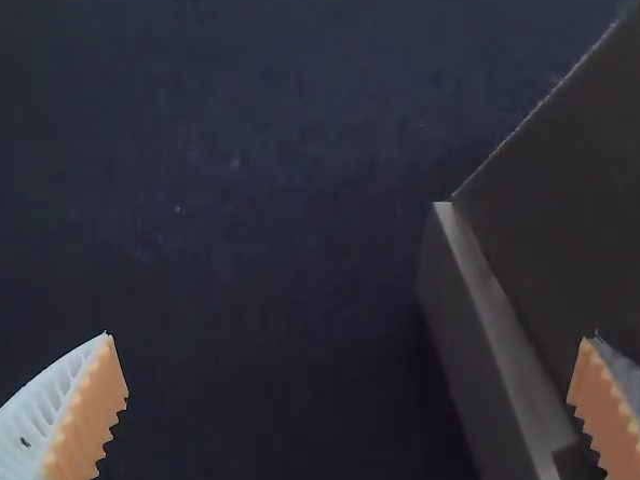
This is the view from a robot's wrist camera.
What's the camera depth reading for the box wall at pixel (496, 331)?
=> about 6.5 in
what depth is the surface at (92, 240) at
=> about 10.9 in
The surface at (501, 205) further away than the surface at (191, 148)? True or false?
=> false
